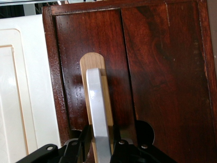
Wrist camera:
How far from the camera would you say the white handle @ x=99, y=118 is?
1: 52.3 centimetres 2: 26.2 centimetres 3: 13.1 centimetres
3

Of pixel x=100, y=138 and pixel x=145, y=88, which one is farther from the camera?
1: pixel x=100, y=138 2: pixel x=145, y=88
2

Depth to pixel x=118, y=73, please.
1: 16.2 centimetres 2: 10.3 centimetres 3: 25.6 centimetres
1

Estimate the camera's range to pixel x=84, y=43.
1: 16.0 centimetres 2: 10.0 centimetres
1

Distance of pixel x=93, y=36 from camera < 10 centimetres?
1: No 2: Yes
1

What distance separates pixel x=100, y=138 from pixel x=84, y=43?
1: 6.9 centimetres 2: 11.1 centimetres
2

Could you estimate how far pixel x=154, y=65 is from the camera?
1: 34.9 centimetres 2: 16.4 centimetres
2

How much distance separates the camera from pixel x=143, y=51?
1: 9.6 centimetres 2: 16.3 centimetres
2

